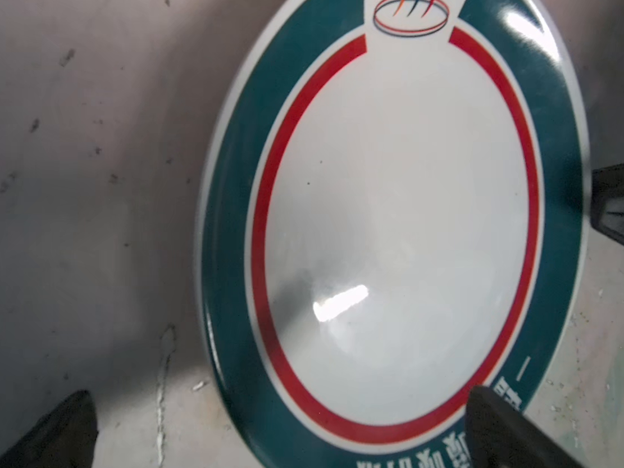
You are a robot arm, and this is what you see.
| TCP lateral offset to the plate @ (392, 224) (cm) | 4 to the right |
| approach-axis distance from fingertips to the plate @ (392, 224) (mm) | 52 |
